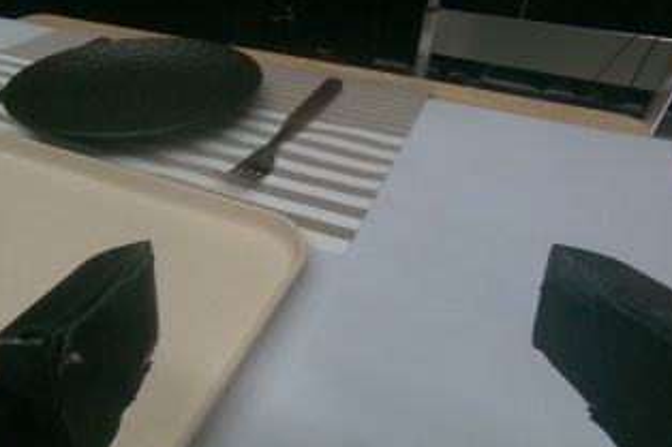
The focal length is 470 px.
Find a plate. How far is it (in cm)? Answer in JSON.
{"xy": [131, 88], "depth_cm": 41.1}
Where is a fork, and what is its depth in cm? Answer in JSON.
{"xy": [257, 165], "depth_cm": 32.7}
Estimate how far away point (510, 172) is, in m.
0.332
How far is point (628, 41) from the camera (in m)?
1.362
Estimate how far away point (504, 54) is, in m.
1.555
